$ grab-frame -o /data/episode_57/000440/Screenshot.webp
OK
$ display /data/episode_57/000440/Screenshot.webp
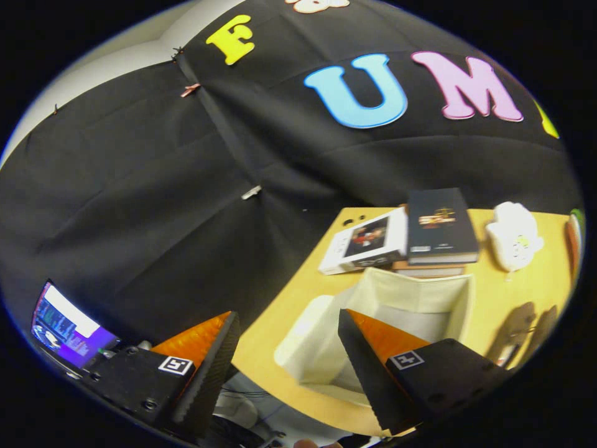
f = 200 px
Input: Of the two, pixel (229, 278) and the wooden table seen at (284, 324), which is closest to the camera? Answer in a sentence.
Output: The wooden table seen at (284, 324) sits closer.
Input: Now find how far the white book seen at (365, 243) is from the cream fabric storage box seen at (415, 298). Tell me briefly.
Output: Around 9.4 in.
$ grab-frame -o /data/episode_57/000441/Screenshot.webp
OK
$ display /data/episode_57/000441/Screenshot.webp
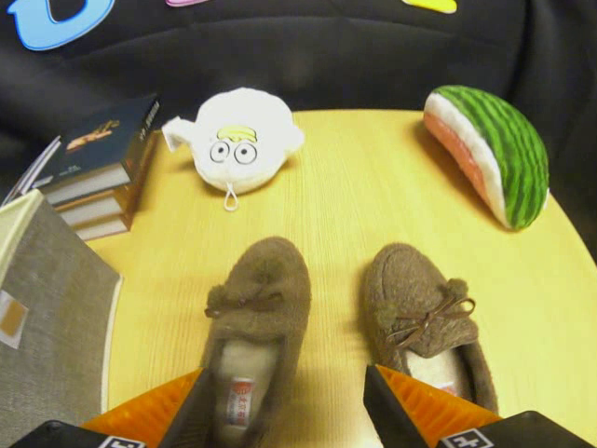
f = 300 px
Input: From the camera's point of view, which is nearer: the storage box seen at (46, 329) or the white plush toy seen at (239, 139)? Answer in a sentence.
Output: That would be the storage box.
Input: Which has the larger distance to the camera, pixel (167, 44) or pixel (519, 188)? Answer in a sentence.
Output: Pixel (167, 44), it's more distant.
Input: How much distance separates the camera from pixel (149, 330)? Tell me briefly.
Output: Maybe 11.0 in.
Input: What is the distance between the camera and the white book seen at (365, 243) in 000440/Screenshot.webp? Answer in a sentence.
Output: It's roughly 20.7 in from the lens.
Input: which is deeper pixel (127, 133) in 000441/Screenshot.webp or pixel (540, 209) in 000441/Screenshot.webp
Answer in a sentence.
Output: That would be pixel (127, 133) in 000441/Screenshot.webp.
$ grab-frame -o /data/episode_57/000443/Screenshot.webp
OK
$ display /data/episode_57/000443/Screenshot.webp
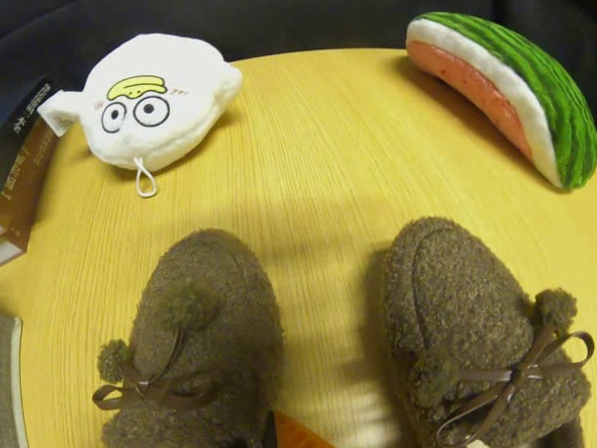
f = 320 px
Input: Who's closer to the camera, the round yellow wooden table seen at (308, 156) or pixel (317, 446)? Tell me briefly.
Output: pixel (317, 446)
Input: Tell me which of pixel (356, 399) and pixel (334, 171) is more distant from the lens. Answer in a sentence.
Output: Pixel (334, 171) is further away.
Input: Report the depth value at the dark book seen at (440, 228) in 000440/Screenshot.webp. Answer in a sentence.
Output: Its depth is about 15.3 in.
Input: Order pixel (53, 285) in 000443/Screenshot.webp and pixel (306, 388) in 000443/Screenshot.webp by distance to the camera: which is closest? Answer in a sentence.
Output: That's pixel (306, 388) in 000443/Screenshot.webp.
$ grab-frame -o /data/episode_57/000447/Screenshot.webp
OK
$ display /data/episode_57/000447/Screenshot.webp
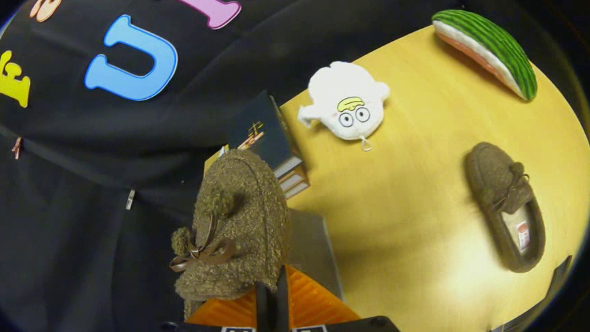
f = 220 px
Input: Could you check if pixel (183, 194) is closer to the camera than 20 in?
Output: Nope
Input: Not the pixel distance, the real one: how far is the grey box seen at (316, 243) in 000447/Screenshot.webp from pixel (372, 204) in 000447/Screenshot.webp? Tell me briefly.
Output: Roughly 5.3 in.
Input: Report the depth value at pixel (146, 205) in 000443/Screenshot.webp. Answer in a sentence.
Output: It's about 10.4 in away.
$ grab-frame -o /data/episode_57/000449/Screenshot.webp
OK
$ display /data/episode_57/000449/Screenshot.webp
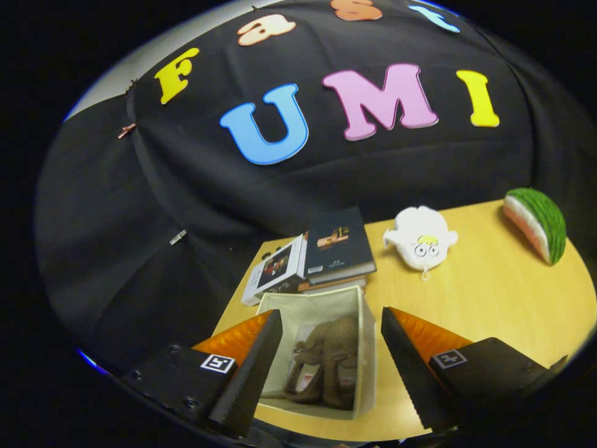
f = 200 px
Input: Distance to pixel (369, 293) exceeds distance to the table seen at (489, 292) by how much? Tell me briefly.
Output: by 7.2 in
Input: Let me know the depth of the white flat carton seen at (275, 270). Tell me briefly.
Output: About 22.3 in from the camera.
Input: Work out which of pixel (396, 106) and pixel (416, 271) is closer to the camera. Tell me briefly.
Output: pixel (416, 271)
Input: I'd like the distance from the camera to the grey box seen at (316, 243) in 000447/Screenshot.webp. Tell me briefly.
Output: 14.0 in.
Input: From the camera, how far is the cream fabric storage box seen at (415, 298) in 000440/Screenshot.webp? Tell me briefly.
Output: About 12.2 in.
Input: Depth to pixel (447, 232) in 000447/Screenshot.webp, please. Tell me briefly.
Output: 11.2 in, roughly.
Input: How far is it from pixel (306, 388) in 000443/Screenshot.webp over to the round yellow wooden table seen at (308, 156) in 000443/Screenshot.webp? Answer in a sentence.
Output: I get 8.5 in.
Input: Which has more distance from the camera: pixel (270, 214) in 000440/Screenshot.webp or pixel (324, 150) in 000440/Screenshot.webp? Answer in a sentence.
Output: The farther one is pixel (270, 214) in 000440/Screenshot.webp.
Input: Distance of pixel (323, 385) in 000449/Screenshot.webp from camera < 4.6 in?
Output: Nope
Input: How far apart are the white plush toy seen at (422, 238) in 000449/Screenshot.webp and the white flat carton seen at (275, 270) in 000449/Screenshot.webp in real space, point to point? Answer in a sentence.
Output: It's about 16.0 in.
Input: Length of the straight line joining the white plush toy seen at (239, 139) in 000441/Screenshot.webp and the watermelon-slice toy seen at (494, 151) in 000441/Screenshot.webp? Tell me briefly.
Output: Roughly 12.3 in.
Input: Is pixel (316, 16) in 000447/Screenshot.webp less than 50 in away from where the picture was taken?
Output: Yep
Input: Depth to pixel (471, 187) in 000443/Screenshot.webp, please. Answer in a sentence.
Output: That's 10.0 in.
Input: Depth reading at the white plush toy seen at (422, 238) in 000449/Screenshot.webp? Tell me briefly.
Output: 16.5 in or so.
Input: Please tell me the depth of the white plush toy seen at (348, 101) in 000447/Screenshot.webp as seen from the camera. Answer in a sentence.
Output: The white plush toy seen at (348, 101) in 000447/Screenshot.webp sits about 15.9 in away.
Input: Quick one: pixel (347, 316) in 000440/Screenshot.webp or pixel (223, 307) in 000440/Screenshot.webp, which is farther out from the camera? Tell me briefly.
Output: Pixel (223, 307) in 000440/Screenshot.webp.
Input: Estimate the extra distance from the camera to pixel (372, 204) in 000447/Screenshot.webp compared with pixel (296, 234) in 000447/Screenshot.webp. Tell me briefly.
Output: About 3.1 in.
